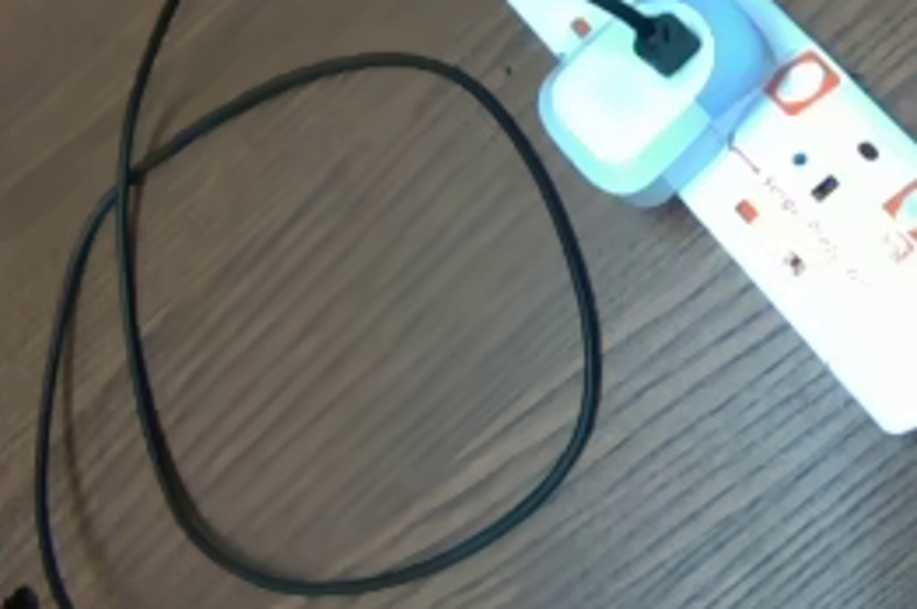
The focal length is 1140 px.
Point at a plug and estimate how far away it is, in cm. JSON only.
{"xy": [649, 92], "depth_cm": 33.7}
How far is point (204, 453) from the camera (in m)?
0.433
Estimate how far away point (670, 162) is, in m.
0.339
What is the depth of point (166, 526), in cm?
43.2
